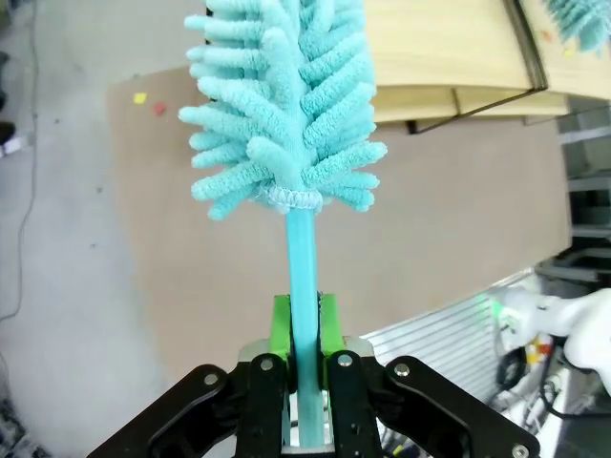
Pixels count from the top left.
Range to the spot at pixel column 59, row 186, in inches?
Estimated at 50.4 in.
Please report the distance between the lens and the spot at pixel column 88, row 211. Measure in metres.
It's roughly 1.321 m from the lens.
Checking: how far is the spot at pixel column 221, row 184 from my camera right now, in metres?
Close to 0.107 m.
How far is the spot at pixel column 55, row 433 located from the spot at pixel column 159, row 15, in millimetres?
Somewhere around 2197 mm.
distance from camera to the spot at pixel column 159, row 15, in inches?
Somewhere near 53.4 in.
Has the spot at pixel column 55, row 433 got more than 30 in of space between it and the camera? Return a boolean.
True
